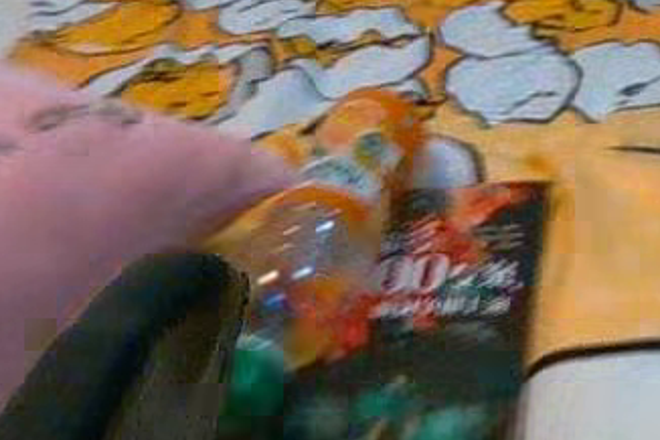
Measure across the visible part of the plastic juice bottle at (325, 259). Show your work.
Real size ≈ 6.5 cm
Edge pixels: (249, 212), (369, 287)
Apparent size = √((369 - 249)² + (287 - 212)²) = 142 px
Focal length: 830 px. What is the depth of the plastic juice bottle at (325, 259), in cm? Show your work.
Depth = focal length × real size / apparent size = 830 × 6.5 / 142 = 38.0 cm
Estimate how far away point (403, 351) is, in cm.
35.2
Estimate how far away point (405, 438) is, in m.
0.317
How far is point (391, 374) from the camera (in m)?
0.344
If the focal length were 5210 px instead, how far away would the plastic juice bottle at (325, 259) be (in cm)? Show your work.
Depth = focal length × real size / apparent size = 5210 × 6.5 / 142 = 238.5 cm
